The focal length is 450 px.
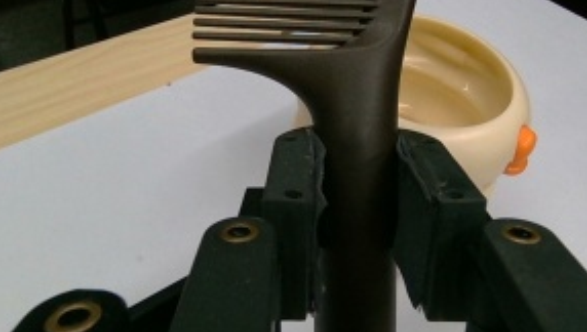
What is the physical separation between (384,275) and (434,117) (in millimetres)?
154

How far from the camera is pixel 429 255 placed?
78 millimetres

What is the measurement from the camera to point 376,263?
100 mm

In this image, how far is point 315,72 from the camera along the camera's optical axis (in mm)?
94

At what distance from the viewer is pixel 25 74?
0.339 meters

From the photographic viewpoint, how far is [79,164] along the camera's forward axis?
0.260m

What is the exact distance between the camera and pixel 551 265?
0.204 feet

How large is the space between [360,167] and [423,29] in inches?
5.74

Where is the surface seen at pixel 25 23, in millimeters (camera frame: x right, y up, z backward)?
(-827, 442, -1433)

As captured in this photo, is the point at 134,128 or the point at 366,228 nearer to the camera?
the point at 366,228

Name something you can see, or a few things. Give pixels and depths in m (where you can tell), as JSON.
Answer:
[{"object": "cream holder", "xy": [462, 95], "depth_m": 0.221}, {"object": "comb", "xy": [341, 52]}]

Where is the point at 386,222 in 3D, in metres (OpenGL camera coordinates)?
(0.021, -0.013, -0.100)

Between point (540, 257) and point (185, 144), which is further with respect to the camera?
point (185, 144)

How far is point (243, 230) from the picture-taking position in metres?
0.074

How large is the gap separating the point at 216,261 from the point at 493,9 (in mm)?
454

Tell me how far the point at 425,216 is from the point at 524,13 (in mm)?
439

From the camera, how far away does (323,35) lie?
96mm
